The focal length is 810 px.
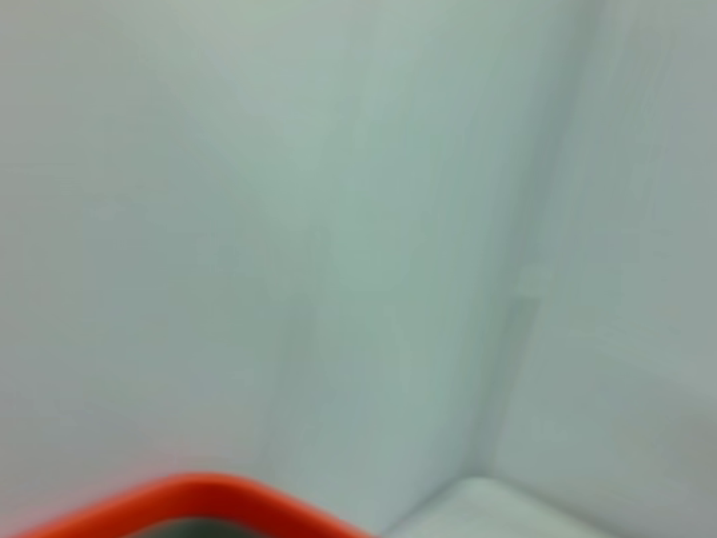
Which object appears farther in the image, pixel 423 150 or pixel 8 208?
pixel 423 150

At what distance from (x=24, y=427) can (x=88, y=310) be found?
59 mm

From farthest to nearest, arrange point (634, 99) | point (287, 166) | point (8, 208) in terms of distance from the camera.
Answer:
point (634, 99), point (287, 166), point (8, 208)

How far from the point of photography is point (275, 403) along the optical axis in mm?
489

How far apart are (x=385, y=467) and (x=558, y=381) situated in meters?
0.263

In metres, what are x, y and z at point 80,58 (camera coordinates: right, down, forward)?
(-0.104, -0.079, 0.306)

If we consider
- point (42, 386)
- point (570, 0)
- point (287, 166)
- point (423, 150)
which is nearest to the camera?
point (42, 386)

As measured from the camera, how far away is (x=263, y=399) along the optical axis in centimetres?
47.8

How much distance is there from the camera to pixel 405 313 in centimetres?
58.3

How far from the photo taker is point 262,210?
421 mm

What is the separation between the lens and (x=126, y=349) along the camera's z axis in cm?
38.1

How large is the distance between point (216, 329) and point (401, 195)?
6.47 inches

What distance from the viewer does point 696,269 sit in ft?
2.461

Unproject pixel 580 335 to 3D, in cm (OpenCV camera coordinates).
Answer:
(21.9, 6.6, 81.4)

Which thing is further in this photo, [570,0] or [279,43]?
[570,0]

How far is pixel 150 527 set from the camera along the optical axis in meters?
0.415

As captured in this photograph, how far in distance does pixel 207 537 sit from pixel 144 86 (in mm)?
251

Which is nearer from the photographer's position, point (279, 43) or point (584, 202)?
point (279, 43)

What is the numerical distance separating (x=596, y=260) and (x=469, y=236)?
0.221 meters

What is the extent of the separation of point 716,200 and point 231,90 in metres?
0.515

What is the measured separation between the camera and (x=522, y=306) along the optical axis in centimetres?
77.1

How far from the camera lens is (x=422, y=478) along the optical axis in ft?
2.345

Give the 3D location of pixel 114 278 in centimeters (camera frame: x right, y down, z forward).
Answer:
(-10.8, 0.4, 35.8)
